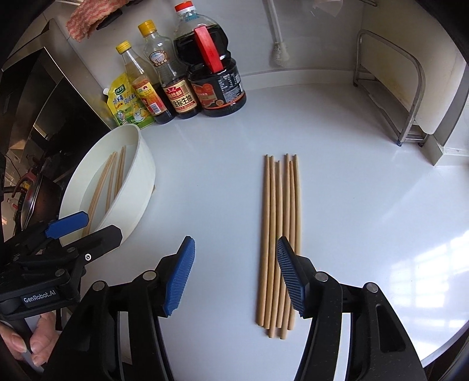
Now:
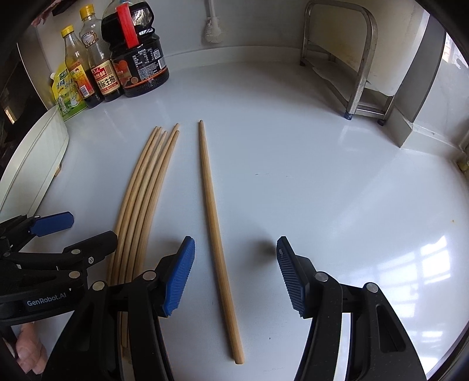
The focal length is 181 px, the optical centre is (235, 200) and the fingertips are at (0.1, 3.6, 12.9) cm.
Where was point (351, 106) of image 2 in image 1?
[402, 137]
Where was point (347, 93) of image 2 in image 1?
[398, 124]
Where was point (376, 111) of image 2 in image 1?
[418, 137]
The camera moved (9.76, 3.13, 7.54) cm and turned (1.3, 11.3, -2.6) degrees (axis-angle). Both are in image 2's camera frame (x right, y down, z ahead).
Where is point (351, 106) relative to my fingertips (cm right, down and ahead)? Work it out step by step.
In image 1: (402, 137)
Lens distortion: significant, but it mostly cancels in the depth
With the camera's turn undone = (402, 137) rotated by (-1.3, -11.3, 2.6) degrees = (347, 156)
Shift in y = 156 - 106 = 50 px
Pixels from centre = 156 - 200 = -44 px
Depth = (focal length * move down - pixels from centre * move ahead) / shift = (181 * 3.13 - (-44) * 7.54) / 50 = (566.53 - (-331.76)) / 50 = 898.29 / 50 = 18.0 cm
Right of the camera: about 15.4 cm
Down from the camera: about -12.4 cm
From the fingertips = (right, down, depth) - fingertips = (15.4, -12.4, 18.0) - (0.1, 3.6, 12.9) = (15.3, -16.0, 5.1) cm
Between the fingers? no
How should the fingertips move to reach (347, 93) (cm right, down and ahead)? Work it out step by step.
In image 1: (398, 124)
Lens distortion: significant, but it mostly cancels in the depth
With the camera's turn undone = (398, 124) rotated by (-1.3, -11.3, 2.6) degrees = (344, 144)
Shift in y = 144 - 93 = 51 px
Pixels from centre = 144 - 200 = -56 px
Depth = (focal length * move down - pixels from centre * move ahead) / shift = (181 * 3.13 - (-56) * 7.54) / 51 = (566.53 - (-422.24)) / 51 = 988.77 / 51 = 19.4 cm
Right of the camera: about 16.5 cm
Down from the camera: about -15.7 cm
From the fingertips = (right, down, depth) - fingertips = (16.5, -15.7, 19.4) - (0.1, 3.6, 12.9) = (16.4, -19.3, 6.5) cm
Between the fingers? no
